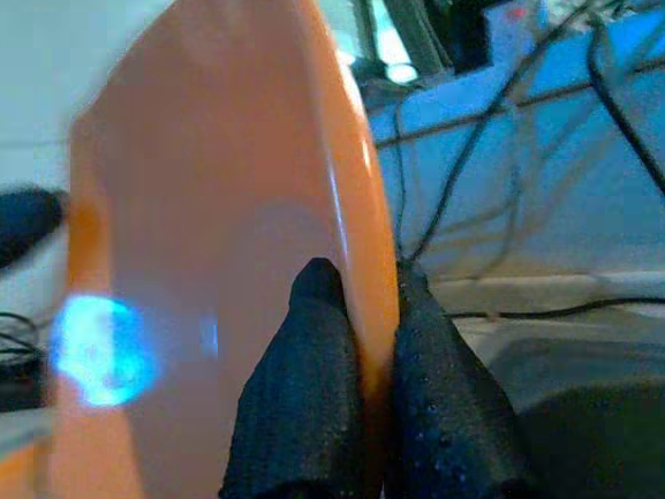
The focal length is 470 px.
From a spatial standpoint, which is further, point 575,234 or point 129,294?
point 575,234

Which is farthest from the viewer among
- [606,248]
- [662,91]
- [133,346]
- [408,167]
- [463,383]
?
[408,167]

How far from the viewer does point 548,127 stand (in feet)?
1.278

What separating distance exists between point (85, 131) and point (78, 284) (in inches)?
2.48

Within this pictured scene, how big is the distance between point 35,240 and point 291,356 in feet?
0.502

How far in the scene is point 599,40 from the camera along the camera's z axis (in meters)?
0.340

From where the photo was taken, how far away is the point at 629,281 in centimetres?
38.9

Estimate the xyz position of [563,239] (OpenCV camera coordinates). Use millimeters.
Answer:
(211, -9, 420)

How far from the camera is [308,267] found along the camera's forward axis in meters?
0.083

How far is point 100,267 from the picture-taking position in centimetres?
18.9

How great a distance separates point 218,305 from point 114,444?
0.067 metres

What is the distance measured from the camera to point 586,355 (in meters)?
0.348

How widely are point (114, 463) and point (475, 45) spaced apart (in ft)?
1.582

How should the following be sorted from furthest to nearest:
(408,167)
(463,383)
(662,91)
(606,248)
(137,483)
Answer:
(408,167), (606,248), (662,91), (137,483), (463,383)

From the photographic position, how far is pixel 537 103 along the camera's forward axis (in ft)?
1.260

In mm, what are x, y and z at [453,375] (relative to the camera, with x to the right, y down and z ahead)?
(16, 17, 63)

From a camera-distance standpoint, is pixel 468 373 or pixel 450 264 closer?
pixel 468 373

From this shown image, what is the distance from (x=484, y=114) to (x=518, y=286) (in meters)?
0.168

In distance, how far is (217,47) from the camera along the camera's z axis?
0.392 feet

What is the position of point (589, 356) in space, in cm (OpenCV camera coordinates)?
(19.3, 8.1, 34.5)

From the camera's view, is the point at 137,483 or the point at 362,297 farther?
the point at 137,483

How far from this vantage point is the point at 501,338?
411 mm

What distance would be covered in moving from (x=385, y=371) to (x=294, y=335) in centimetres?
1.5
